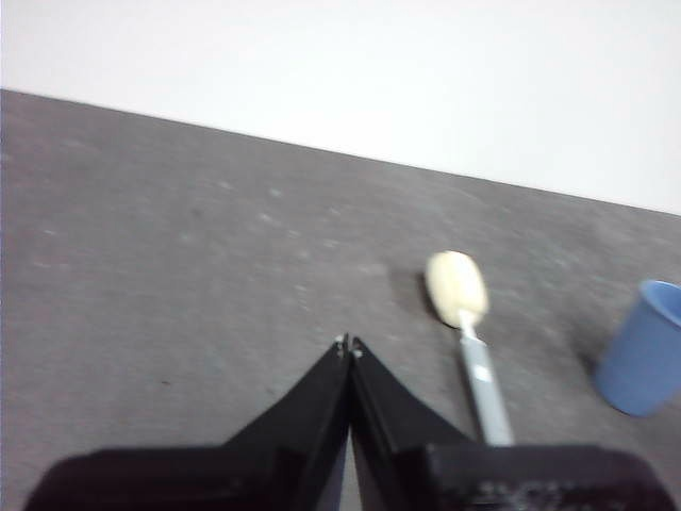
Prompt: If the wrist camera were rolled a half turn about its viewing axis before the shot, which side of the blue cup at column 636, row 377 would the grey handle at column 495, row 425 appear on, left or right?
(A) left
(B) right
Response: (B) right

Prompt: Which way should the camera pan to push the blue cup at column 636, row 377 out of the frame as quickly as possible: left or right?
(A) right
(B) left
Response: (B) left

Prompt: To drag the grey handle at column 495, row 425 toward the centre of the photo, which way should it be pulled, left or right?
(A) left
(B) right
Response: (A) left

